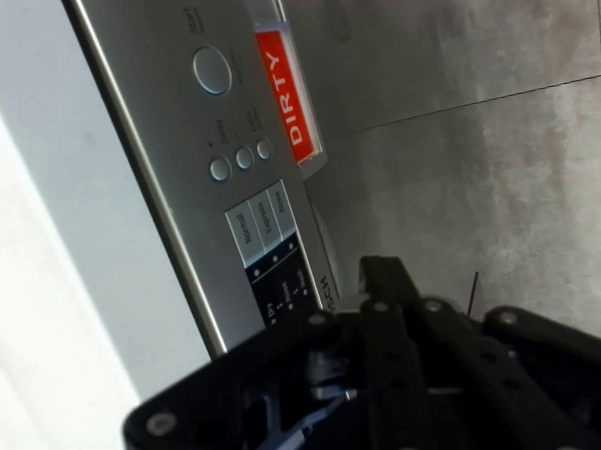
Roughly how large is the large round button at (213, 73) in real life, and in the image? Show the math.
True span ≈ 2.2 cm
Edges: (204, 46), (220, 94)
Span in pixels = sqrt((220 - 204)^2 + (94 - 46)^2) = 51 px
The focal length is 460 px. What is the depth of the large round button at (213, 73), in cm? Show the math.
Depth = focal length * true span / span in pixels = 460 * 2.2 / 51 = 19.8 cm
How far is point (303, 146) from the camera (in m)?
0.284
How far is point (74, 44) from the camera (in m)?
0.159
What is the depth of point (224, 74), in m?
0.212
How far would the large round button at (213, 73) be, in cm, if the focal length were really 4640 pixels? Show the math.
Depth = focal length * true span / span in pixels = 4640 * 2.2 / 51 = 200.2 cm
